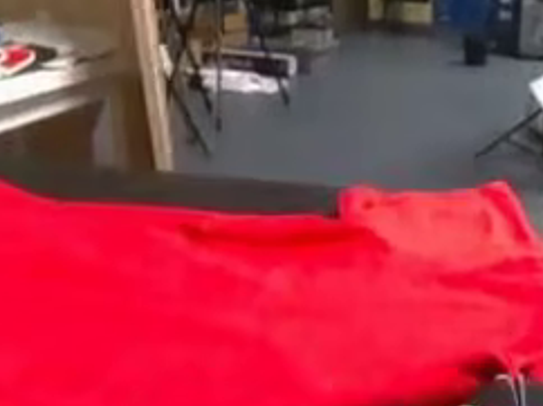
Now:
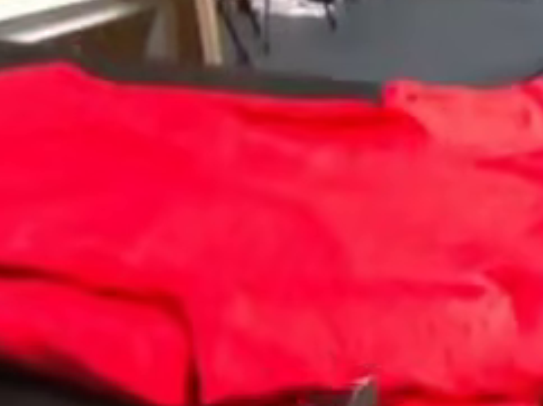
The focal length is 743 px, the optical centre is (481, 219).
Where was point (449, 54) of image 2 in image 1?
[403, 128]
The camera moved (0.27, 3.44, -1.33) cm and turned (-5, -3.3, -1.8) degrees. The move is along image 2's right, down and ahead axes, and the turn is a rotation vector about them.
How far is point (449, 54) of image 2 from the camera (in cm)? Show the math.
Same point in image 1: (403, 128)
Lens distortion: small
Corrected for the turn = (403, 128) rotated by (5, 3.3, 1.8) degrees = (449, 60)
Disparity in y = 60 - 54 = 6 px, too small to triangulate
Depth by eye: about 393.5 cm
